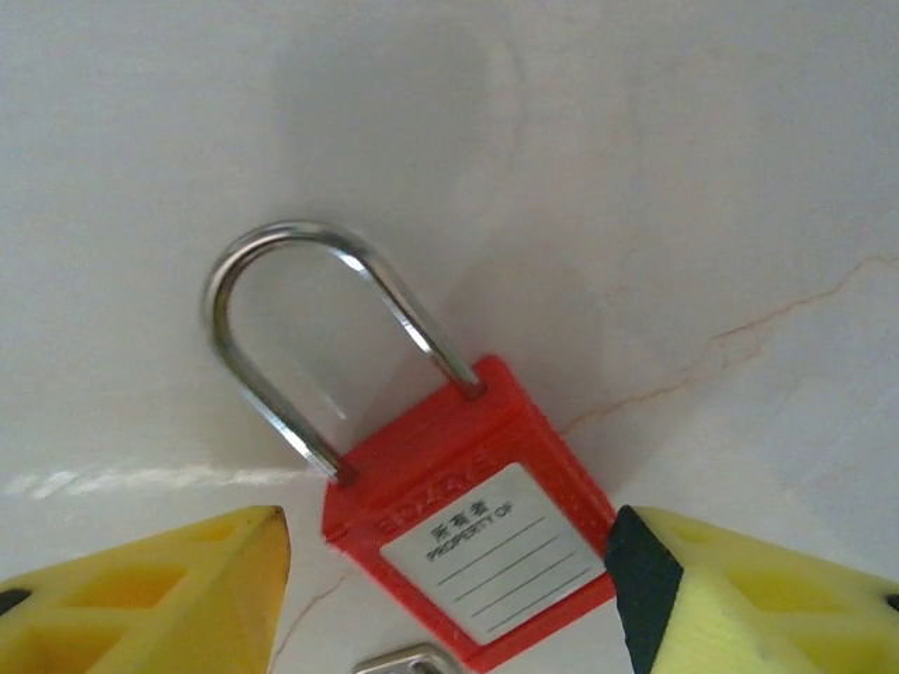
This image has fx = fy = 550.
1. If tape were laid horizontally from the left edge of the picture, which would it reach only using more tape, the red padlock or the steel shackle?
The red padlock
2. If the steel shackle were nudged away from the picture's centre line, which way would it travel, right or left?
Left
